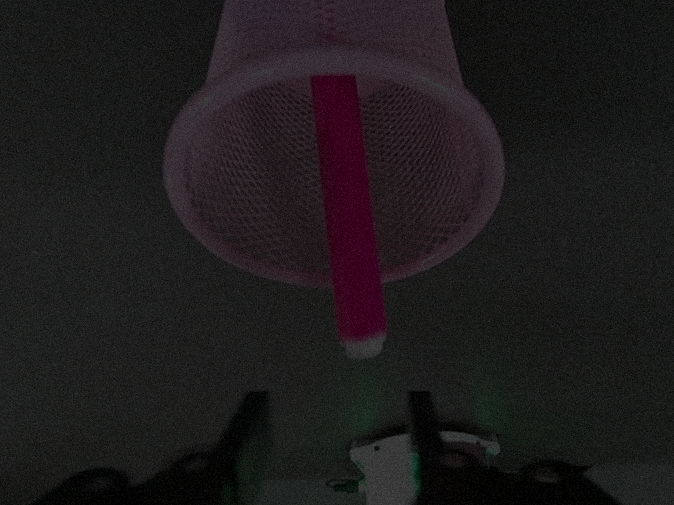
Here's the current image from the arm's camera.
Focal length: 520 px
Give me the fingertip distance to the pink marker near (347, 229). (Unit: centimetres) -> around 6.9 centimeters
